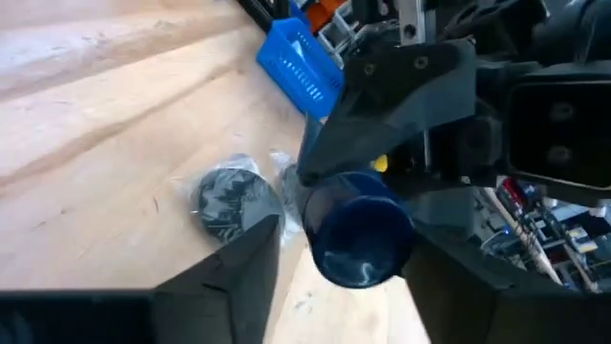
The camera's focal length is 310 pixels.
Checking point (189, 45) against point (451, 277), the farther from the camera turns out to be point (189, 45).
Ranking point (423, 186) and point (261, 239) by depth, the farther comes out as point (423, 186).
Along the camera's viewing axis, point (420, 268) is 8.8 cm out.
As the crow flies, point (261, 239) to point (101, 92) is 21.4 cm.
